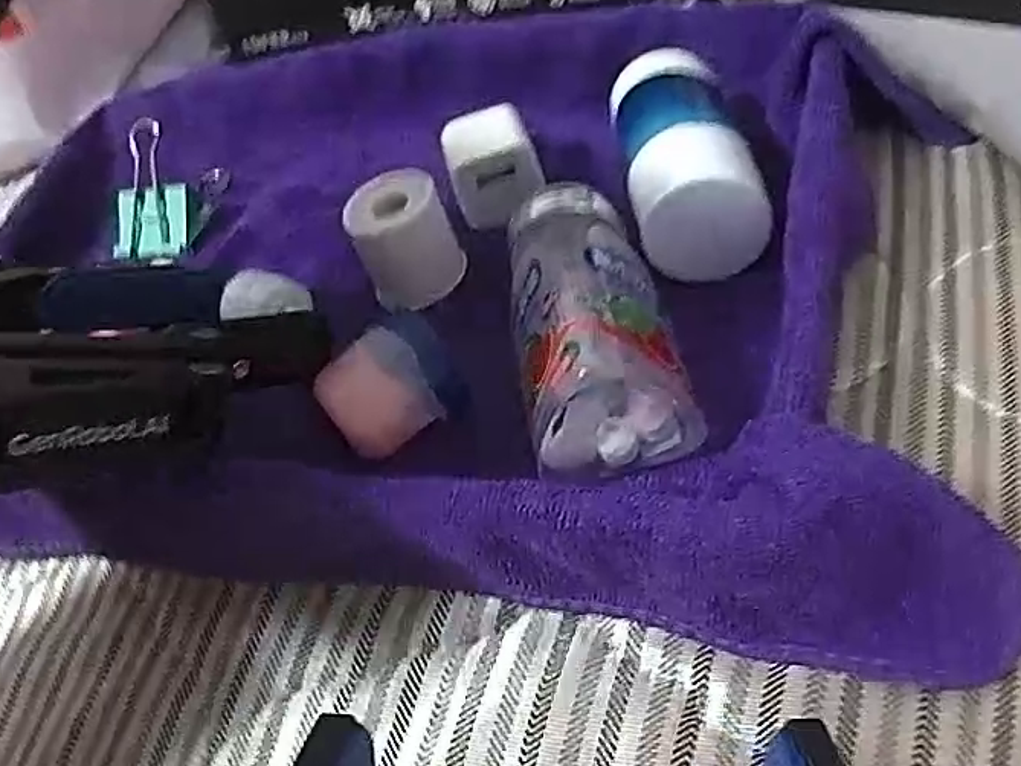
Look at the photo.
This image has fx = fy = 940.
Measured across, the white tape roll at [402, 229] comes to 3 centimetres.
